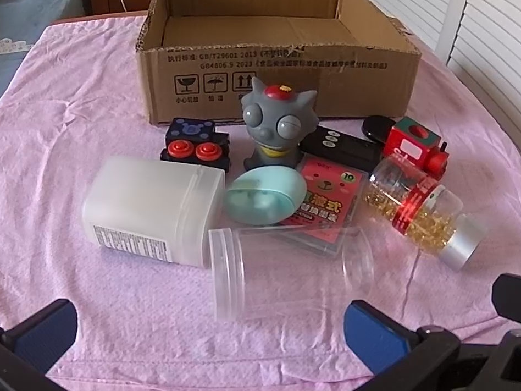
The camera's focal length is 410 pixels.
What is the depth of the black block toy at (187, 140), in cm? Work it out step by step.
Actual span ≈ 4.9 cm
Edge pixels: (165, 136), (228, 148)
Apparent span = √((228 − 165)² + (148 − 136)²) = 64 px
Distance = focal length × actual span / apparent span = 410 × 4.9 / 64 = 31.4 cm
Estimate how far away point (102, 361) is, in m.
0.216
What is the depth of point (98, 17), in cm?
55.0
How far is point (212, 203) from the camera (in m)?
0.250
